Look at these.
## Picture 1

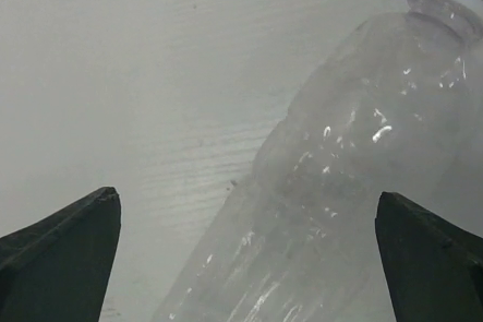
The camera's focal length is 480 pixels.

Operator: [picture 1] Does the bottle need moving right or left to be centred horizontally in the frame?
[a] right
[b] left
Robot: b
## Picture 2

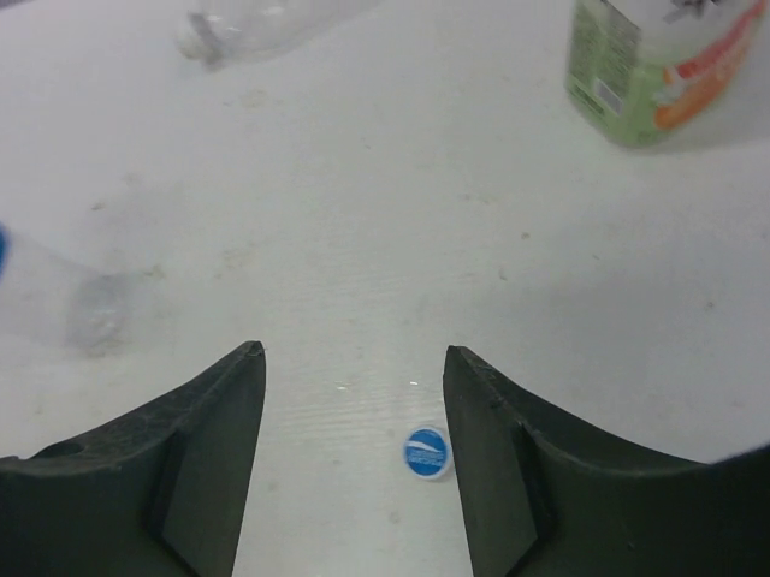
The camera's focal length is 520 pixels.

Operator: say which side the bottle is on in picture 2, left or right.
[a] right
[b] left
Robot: a
